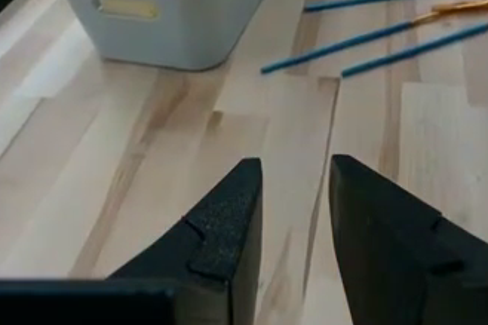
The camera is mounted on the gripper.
Only counting the approach direction, the thin blue brush at (487,27) is forward of the fingertip plane by twenty-eight centimetres.
In the photo, the thin blue brush at (487,27) is found to the right of the gripper.
